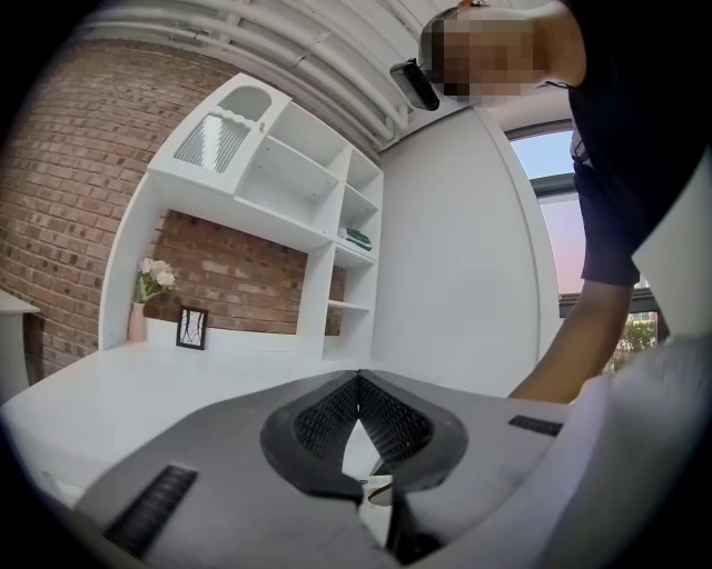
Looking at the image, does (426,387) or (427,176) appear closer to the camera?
(426,387)

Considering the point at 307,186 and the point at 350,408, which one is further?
the point at 307,186

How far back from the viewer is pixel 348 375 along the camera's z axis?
0.099 m

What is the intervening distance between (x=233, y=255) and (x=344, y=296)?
0.651 m

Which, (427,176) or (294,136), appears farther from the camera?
(427,176)

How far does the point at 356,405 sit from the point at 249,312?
824 mm

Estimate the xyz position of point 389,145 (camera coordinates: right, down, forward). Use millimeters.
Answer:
(311, -1354, 1342)

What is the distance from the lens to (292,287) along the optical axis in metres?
0.897

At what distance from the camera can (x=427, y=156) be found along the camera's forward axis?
1198mm

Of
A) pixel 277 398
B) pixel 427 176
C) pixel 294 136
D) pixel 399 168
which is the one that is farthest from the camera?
pixel 399 168

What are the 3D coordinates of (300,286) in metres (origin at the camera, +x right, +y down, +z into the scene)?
(-0.326, 0.013, 0.933)

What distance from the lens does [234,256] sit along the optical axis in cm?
69.2

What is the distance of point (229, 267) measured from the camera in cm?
67.6

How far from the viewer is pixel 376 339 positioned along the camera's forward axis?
1.207 m

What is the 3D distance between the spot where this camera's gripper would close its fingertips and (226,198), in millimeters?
633

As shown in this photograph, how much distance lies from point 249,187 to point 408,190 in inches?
46.32

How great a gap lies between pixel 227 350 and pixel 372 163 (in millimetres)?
1309

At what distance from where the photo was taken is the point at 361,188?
1.148 meters

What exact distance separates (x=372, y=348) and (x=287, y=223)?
3.348ft

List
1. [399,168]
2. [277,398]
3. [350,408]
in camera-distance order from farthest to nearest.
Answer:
1. [399,168]
2. [350,408]
3. [277,398]

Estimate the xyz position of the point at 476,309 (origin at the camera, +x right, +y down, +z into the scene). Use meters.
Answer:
(0.640, 0.138, 0.790)

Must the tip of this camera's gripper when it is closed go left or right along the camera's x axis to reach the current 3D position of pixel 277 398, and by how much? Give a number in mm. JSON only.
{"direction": "left", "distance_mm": 47}

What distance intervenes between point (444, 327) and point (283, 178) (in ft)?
3.977

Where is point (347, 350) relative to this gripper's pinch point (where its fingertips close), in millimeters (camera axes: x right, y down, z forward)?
(-66, 328, 807)

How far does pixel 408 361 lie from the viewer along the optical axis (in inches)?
39.25

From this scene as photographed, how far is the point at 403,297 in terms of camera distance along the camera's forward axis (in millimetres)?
1129

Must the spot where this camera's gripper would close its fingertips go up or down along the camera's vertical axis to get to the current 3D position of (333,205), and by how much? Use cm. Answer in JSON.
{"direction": "up", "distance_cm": 44.3}
